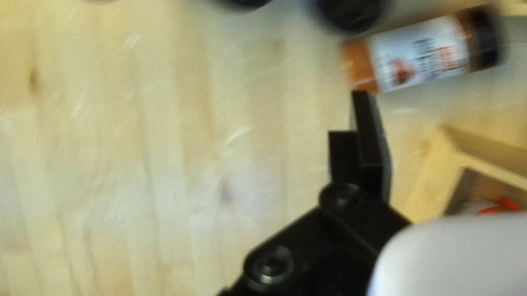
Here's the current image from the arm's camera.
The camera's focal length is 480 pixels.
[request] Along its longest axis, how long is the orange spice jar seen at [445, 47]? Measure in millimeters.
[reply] 105 mm, roughly.
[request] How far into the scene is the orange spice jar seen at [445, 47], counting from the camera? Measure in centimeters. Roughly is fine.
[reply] Maybe 32 cm.
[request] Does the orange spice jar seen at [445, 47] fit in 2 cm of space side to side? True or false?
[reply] false
